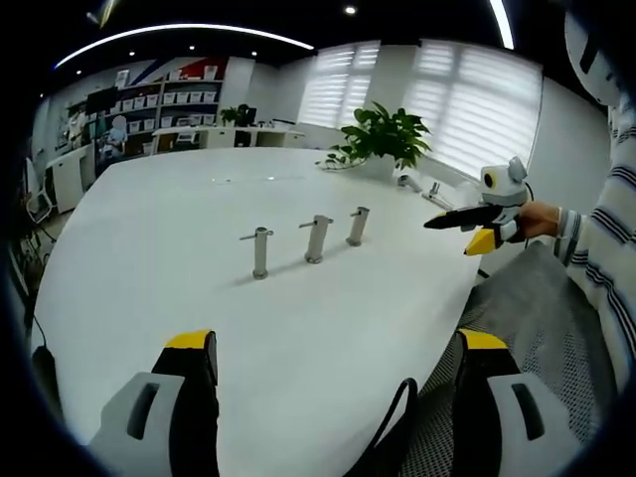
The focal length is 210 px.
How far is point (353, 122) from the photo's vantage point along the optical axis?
9.724 ft

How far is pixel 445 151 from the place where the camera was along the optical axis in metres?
2.074

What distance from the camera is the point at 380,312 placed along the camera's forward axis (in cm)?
24.0

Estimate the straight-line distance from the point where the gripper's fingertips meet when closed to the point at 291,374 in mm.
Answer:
75

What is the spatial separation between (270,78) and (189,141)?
2815mm

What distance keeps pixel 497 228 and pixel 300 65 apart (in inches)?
208.04

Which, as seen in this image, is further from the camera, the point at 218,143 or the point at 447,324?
the point at 218,143

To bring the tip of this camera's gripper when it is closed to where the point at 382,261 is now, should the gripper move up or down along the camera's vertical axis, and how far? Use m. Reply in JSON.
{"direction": "up", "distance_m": 0.028}

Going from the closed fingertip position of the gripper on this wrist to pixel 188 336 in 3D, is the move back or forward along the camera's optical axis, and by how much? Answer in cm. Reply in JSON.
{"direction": "back", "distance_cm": 3.5}

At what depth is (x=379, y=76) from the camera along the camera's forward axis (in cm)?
235.6

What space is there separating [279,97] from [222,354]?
18.202ft

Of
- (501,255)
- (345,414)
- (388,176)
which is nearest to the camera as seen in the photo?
(345,414)

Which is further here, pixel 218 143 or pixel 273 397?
pixel 218 143

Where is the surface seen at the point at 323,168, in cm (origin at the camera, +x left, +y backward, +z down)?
(3.9, -84.8, -31.4)

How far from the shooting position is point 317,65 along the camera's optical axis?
317.6 cm

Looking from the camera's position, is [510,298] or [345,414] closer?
[345,414]

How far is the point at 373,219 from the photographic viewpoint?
0.487 meters

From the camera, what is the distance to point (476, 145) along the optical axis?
5.850 ft

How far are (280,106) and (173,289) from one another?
17.432 ft

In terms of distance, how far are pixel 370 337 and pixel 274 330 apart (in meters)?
0.099

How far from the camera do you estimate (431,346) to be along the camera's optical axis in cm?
20.5

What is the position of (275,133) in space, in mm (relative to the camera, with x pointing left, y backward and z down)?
(959, -3111, -1838)

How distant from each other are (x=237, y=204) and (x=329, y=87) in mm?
3887

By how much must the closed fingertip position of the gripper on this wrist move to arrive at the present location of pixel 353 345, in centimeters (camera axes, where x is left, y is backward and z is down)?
(-1.7, -7.7, 4.4)

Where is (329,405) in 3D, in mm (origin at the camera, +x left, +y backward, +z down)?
(3, -134, 132)

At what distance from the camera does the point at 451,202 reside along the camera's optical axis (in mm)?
986

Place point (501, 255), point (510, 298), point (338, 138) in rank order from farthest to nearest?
point (338, 138)
point (501, 255)
point (510, 298)
